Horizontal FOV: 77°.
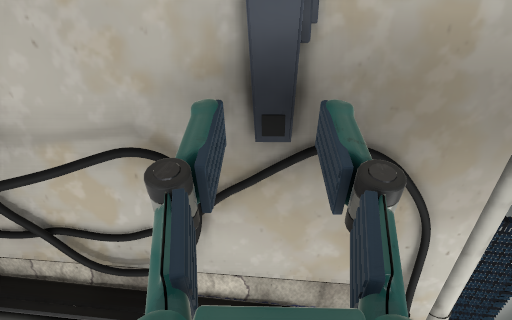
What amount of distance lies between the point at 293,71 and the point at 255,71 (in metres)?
0.018

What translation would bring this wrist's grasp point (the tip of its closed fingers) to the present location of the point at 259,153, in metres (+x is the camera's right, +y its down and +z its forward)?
(-0.004, 0.004, 0.051)

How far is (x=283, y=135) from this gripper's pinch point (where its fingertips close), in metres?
0.034

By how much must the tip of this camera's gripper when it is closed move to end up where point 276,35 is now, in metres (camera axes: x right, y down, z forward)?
(0.003, -0.048, 0.008)

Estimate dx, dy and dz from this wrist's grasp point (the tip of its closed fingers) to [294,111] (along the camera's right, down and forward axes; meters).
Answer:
(0.014, -0.018, 0.037)

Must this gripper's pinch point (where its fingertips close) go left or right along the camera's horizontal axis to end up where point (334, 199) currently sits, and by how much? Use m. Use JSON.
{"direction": "right", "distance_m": 0.022}

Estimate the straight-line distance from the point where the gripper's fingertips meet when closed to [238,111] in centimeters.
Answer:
4.6

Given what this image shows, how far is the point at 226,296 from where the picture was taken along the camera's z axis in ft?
0.824

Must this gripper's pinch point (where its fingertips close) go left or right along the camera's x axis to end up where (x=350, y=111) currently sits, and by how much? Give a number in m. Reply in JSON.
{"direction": "right", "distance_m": 0.032}

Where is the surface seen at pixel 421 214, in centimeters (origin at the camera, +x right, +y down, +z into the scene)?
(10.1, 3.3, 19.8)

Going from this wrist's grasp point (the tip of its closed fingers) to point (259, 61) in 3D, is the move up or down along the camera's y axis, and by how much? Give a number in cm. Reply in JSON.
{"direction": "up", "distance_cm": 3.8}

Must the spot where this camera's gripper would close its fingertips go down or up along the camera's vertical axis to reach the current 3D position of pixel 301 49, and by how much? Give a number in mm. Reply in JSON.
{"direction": "up", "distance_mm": 46}

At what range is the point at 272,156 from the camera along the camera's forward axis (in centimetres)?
18.8

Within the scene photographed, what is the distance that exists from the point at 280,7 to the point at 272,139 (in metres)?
0.064

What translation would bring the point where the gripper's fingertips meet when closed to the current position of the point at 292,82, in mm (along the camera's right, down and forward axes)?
(11, -29, 19)

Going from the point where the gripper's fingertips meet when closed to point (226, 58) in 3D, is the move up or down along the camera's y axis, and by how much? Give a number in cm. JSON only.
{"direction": "up", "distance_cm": 4.3}

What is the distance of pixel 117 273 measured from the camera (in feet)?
0.747

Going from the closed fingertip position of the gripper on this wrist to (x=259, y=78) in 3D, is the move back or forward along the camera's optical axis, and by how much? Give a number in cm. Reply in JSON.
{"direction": "forward", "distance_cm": 1.9}

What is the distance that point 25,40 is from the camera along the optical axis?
161 millimetres

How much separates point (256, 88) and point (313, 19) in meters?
0.040
